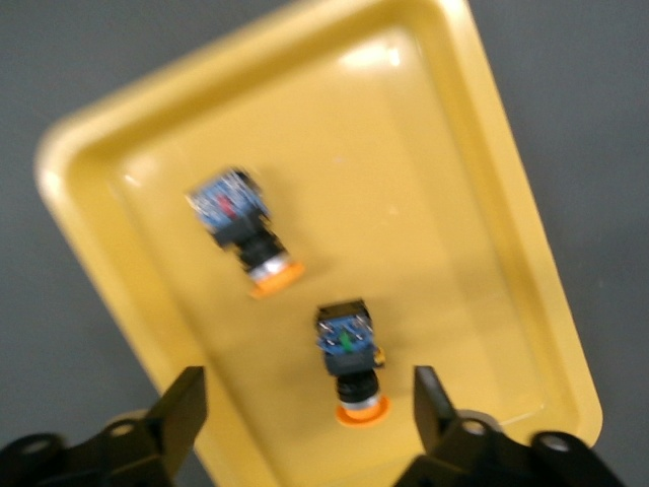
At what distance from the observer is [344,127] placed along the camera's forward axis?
25.0 cm

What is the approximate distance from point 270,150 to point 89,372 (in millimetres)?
217

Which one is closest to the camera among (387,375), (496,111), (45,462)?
(45,462)

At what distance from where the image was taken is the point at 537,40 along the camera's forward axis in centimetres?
23.6

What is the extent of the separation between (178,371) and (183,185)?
125mm

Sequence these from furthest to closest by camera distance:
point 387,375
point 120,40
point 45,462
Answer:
point 387,375
point 120,40
point 45,462

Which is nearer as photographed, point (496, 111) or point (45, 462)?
point (45, 462)

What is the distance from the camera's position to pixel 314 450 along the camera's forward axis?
302 millimetres

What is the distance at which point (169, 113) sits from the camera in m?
0.237

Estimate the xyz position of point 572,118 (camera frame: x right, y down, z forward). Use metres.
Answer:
(0.155, -0.080, 0.245)

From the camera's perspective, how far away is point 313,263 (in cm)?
27.0

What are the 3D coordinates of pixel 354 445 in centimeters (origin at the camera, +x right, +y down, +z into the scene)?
(2.1, 15.4, 30.0)

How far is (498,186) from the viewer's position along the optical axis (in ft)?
0.768

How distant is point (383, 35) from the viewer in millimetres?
238

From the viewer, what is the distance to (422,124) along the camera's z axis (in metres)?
0.248

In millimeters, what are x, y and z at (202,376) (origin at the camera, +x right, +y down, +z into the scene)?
(-48, 50, 149)

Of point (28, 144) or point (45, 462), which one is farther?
point (28, 144)

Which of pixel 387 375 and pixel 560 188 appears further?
pixel 387 375

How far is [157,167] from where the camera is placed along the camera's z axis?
25.9cm

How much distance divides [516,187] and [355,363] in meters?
0.143

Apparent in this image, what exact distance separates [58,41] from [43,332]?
0.202m

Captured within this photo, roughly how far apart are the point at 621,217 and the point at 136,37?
334mm

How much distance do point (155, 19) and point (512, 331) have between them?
31.3 centimetres
